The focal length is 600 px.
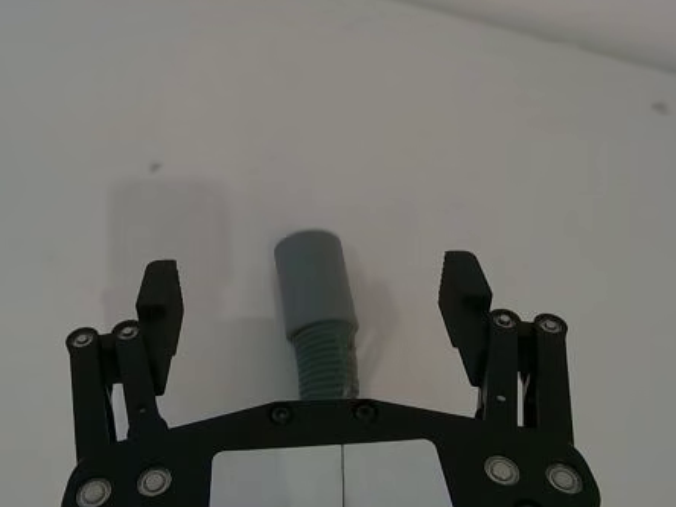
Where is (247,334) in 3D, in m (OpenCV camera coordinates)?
(-0.037, 0.033, 0.246)

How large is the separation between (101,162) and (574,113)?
0.255 meters

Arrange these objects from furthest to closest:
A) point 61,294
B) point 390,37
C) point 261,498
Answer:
point 390,37 > point 61,294 > point 261,498

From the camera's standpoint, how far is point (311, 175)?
0.944ft

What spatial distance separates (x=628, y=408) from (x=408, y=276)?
0.333ft

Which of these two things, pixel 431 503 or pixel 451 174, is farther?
pixel 451 174

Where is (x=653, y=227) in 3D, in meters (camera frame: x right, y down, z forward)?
(0.155, -0.013, 0.305)

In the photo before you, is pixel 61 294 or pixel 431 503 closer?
pixel 431 503

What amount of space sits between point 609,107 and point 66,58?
0.985ft

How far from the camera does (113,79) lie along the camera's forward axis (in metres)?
0.291

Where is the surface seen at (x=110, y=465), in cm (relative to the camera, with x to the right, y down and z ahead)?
(-4.2, 3.9, 10.9)

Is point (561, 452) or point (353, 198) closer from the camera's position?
point (561, 452)

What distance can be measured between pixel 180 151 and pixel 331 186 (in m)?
0.074

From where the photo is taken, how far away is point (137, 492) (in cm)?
10.5

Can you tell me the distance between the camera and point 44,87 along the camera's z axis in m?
0.282

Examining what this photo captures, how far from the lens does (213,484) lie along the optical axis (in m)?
0.107

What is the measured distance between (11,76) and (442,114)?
224 mm

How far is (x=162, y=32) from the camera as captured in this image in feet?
1.020

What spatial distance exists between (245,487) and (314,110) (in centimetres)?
22.9

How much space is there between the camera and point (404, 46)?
338 mm

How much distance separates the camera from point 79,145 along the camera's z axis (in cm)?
27.1

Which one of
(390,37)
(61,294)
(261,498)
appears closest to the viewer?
(261,498)

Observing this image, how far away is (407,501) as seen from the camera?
106 millimetres
